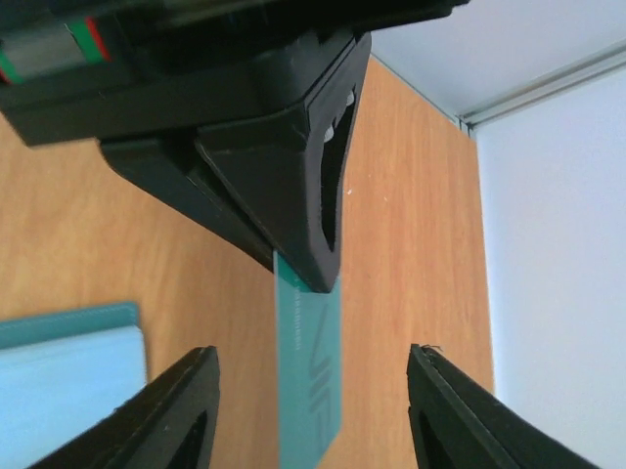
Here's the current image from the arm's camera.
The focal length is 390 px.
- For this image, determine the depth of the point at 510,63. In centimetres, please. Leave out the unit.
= 58.1
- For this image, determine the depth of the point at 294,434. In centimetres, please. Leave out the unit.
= 11.9
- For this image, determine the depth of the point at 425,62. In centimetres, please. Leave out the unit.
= 59.0
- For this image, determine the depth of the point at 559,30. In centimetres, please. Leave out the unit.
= 51.9
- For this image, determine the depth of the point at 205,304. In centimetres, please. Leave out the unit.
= 27.8
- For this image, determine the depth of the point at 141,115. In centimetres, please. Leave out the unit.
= 6.9
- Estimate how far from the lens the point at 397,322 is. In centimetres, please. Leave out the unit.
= 42.0
